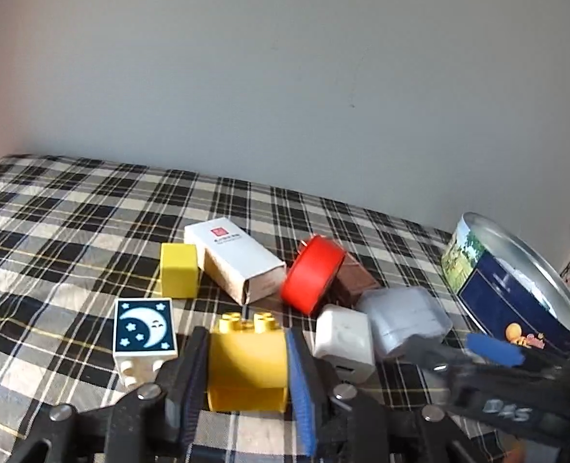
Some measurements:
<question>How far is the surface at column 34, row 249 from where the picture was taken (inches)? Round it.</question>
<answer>7 inches</answer>
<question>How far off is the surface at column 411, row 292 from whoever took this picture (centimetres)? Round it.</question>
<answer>24 centimetres</answer>
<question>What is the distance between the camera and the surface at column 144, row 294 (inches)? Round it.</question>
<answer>7 inches</answer>
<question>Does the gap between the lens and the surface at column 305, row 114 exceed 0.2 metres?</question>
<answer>yep</answer>
